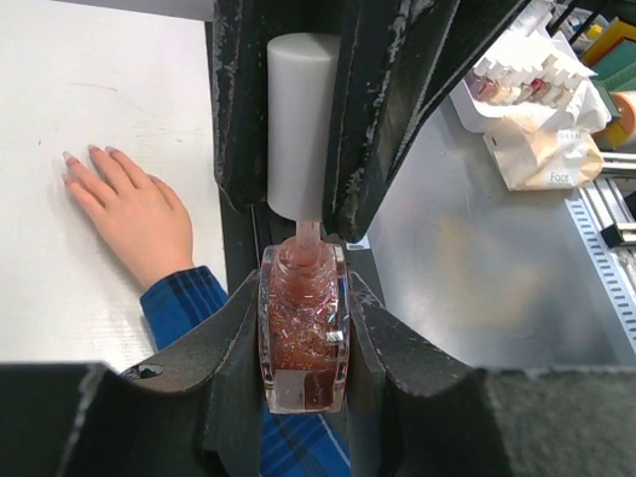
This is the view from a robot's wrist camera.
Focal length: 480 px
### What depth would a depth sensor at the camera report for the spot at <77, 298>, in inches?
About 16.6 inches

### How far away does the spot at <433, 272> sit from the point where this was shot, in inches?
About 21.9 inches

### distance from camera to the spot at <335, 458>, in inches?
About 16.2 inches

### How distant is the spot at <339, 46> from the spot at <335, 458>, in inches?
About 15.9 inches

